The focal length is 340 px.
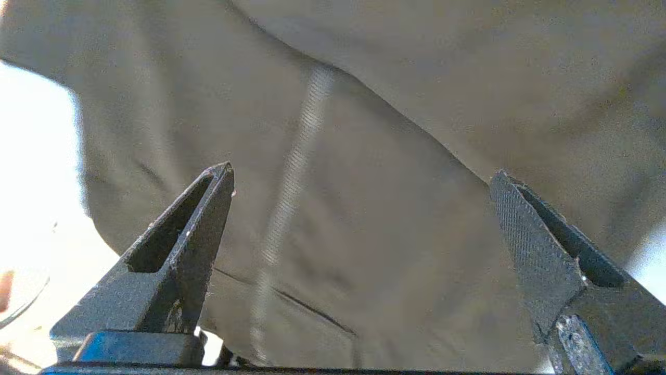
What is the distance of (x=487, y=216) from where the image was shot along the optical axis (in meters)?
0.253

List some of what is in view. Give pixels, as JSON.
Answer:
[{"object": "fabric", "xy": [363, 103]}]

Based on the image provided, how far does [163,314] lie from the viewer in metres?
0.072

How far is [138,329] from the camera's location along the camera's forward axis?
0.204 feet

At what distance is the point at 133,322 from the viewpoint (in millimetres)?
62

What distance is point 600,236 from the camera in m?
0.233

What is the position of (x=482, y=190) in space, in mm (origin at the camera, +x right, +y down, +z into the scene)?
(109, 1, 247)

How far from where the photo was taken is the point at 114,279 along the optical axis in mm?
71

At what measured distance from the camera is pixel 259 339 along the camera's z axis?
1.114ft

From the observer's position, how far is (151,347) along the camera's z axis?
0.058 m
